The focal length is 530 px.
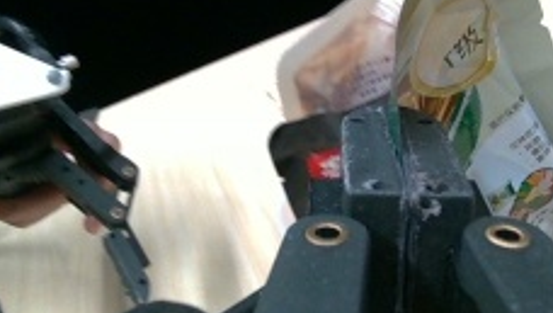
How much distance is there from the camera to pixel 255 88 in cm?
52.3

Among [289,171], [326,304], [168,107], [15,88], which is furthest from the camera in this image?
[168,107]

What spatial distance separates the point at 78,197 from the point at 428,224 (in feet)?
0.767

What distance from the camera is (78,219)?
440 millimetres

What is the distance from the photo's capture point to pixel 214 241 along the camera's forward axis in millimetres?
370

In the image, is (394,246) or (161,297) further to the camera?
(161,297)

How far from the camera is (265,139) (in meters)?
0.447

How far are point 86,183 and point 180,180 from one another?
0.164 m

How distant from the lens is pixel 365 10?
0.223 m

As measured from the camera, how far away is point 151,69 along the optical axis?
3.816 feet

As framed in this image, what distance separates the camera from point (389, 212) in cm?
7.8

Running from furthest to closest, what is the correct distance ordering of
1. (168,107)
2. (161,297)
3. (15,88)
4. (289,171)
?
(168,107) > (161,297) > (15,88) > (289,171)

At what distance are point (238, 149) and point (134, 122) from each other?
0.148 meters

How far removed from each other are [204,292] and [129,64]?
897 millimetres

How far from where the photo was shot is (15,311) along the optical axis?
380 millimetres

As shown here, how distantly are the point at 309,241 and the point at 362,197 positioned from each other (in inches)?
0.50

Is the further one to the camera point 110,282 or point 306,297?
point 110,282

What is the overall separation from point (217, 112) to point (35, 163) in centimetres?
24.0

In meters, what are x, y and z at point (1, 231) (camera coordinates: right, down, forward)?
(-0.223, 0.060, 0.465)

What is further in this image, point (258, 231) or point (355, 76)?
point (258, 231)

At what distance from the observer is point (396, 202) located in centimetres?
7.8

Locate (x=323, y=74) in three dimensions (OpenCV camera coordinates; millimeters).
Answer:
(20, -34, 215)

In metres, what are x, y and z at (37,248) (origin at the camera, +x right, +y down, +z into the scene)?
(-0.179, 0.068, 0.428)
